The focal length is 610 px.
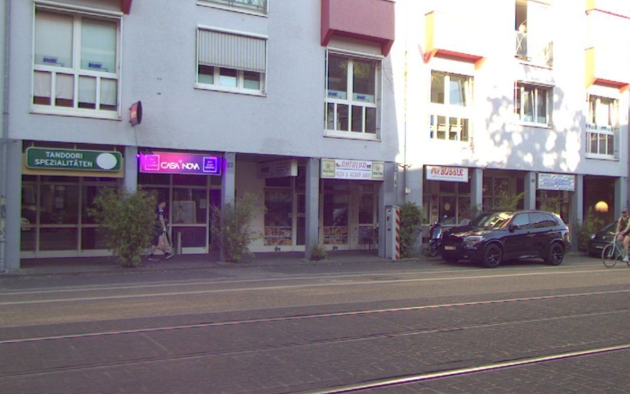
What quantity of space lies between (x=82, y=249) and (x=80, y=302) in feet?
29.9

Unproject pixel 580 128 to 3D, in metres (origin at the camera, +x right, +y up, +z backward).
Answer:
(10.90, 2.70, -25.46)

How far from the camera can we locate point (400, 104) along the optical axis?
20.7 metres

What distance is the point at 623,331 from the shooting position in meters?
7.27

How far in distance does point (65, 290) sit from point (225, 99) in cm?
752

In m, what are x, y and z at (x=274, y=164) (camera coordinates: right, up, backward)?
(-1.32, 1.02, -19.77)

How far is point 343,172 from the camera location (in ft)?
64.2

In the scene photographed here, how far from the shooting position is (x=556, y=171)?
2467 centimetres

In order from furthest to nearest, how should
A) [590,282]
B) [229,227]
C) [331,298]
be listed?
[229,227], [590,282], [331,298]

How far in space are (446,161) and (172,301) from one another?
13945 millimetres

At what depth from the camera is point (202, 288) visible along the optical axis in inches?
468

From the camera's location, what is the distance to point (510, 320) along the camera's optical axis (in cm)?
796

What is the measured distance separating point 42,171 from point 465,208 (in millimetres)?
17320

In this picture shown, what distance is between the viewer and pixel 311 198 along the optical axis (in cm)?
1892

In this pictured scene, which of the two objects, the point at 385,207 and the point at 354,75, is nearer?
the point at 385,207

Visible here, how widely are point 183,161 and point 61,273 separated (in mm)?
4345

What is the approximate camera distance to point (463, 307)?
8.89 metres

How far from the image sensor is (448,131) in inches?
921

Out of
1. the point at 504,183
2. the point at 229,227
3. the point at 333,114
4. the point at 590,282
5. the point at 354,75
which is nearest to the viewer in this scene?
the point at 590,282

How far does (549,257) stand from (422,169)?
4973 mm

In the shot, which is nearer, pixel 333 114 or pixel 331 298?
pixel 331 298

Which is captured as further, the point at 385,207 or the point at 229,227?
the point at 385,207

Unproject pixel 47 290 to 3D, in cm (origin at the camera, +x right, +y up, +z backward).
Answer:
(-521, -175, -1185)
